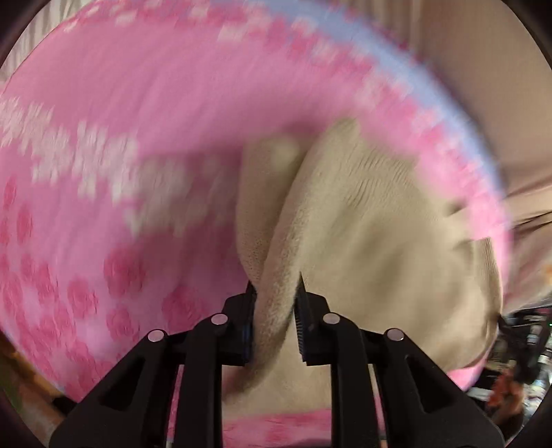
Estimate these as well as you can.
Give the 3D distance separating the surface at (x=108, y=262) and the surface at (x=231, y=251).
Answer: 10 centimeters
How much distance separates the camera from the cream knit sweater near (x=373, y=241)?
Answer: 17 centimeters
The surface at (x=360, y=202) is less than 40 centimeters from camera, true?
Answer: yes
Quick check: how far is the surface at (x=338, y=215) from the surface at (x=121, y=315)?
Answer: 19 centimeters
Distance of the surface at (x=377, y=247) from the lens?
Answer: 17 centimeters
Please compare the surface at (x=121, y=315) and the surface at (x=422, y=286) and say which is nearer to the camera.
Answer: the surface at (x=121, y=315)
